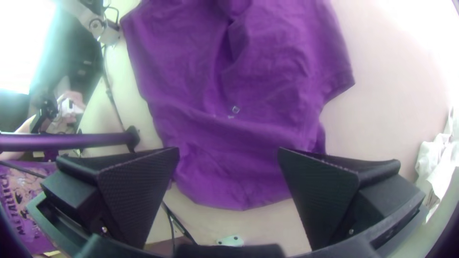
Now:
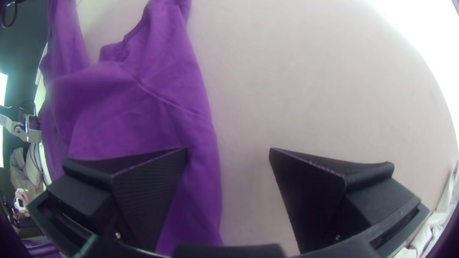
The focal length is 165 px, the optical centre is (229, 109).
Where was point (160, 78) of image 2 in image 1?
out of view
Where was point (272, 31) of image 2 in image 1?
out of view
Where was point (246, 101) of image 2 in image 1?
[347, 13]
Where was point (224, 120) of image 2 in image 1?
[340, 16]
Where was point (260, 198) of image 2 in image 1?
[356, 48]
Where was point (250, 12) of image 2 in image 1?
out of view
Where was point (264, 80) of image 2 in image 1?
[352, 8]
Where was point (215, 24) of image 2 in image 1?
out of view
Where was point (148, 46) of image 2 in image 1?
out of view
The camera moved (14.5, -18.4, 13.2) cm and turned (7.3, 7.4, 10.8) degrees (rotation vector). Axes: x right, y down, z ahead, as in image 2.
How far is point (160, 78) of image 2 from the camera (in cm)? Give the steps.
Same point in image 1: out of view, so can't triangulate
Estimated depth ≈ 12.5 cm
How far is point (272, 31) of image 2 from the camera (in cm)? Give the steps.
Same point in image 1: out of view, so can't triangulate
Estimated depth ≈ 13.4 cm
